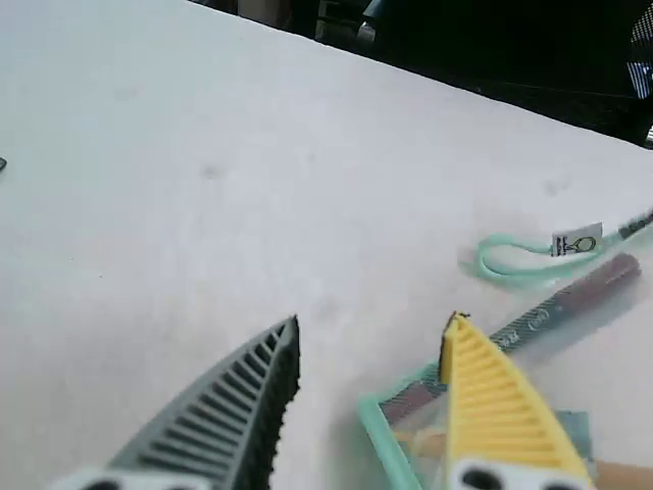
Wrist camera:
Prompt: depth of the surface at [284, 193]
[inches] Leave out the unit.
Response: 12.0

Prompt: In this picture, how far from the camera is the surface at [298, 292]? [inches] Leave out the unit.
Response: 10.1

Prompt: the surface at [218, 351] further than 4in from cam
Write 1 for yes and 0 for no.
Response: 1

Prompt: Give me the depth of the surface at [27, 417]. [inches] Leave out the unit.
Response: 7.8

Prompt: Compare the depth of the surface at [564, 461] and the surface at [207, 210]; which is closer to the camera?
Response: surface at [564, 461]

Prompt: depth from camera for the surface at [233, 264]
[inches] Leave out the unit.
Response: 10.4

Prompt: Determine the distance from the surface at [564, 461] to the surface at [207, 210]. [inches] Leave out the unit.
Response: 9.5

